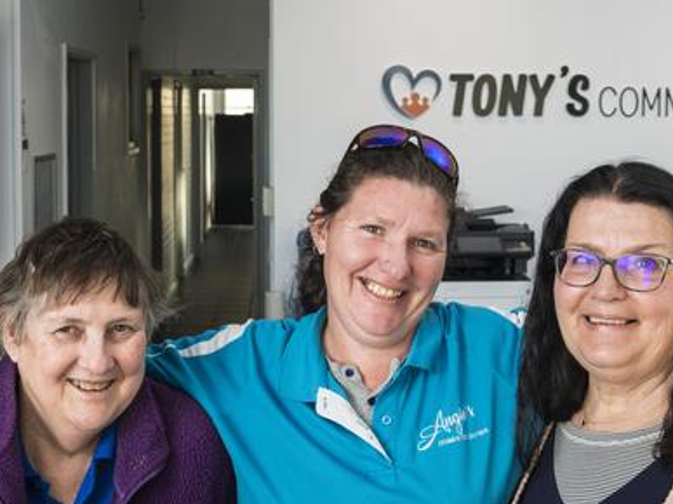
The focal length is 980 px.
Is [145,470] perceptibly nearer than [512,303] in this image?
Yes

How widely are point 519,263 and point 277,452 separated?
10.1 feet

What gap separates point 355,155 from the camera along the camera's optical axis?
1.83 m

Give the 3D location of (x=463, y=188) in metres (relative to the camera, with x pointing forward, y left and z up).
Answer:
(5.06, -0.65, 0.33)

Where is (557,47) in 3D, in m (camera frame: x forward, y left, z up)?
(4.98, -1.11, 1.03)

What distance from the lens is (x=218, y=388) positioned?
5.85 feet

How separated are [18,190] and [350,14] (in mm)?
1843

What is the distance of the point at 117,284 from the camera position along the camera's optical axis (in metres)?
1.56

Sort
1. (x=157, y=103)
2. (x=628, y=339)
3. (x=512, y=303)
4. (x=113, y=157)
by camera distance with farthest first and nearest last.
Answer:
(x=157, y=103) > (x=113, y=157) > (x=512, y=303) > (x=628, y=339)

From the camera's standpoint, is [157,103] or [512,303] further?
[157,103]

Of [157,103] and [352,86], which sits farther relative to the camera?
[157,103]

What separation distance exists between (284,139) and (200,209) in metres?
9.67

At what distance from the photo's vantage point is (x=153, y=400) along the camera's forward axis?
1685 mm

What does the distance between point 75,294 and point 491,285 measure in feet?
10.2

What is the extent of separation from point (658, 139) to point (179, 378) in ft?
12.9

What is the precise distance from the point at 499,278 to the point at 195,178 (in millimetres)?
9972

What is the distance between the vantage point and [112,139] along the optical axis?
7.66 metres

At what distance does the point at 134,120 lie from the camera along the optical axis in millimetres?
8968

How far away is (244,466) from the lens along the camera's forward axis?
5.59 feet

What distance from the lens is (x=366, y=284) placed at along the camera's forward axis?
1761mm

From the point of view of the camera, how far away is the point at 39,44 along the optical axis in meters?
5.31

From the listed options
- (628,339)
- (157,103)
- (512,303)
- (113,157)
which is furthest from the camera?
(157,103)

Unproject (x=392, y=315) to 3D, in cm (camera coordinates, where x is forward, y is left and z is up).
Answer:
(174, -10, -11)
